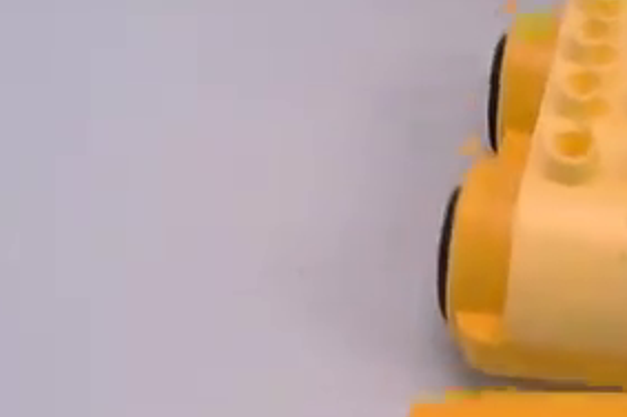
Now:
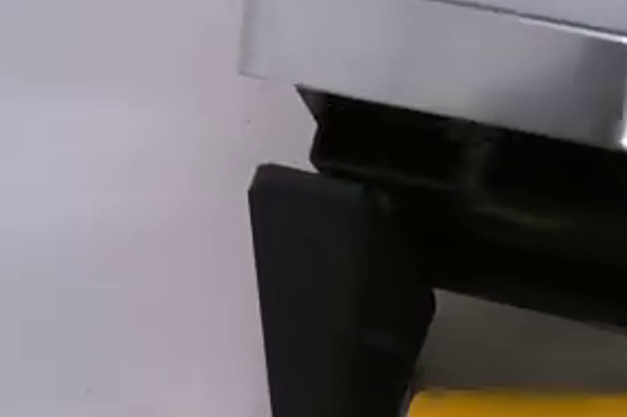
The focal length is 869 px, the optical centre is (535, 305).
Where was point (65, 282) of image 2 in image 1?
[226, 4]
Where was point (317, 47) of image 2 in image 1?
moved
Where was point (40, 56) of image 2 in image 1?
out of view
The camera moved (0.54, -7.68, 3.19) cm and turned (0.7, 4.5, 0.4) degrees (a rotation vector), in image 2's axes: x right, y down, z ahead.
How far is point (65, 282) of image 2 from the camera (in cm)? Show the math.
In image 1: (226, 4)
Lens distortion: small
Without the rotation = (226, 4) rotated by (-0.7, -4.5, -0.4) degrees = (146, 9)
Disparity in y = 9 - 282 = -273 px
Pixels from centre = 9 - 305 = -296 px
Depth = (focal length * move down - pixels from centre * move ahead) / disparity = (869 * (-7.68) - (-296) * 3.19) / (-273) = (-6673.92 - (-944.24)) / (-273) = -5729.68 / (-273) = 21.0 cm
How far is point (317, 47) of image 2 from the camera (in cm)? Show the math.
In image 1: it moved, so can't triangulate
Depth ≈ 8.8 cm
